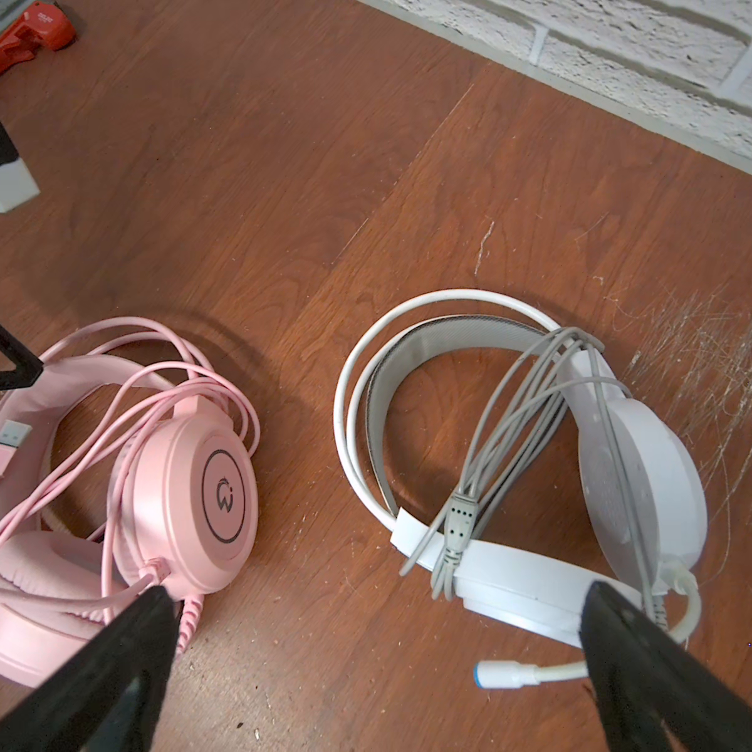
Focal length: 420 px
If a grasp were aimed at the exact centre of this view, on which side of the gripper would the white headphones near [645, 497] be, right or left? Right.
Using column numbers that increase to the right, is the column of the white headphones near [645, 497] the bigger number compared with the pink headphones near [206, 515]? Yes.
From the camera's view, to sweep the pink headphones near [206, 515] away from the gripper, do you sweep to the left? Yes.
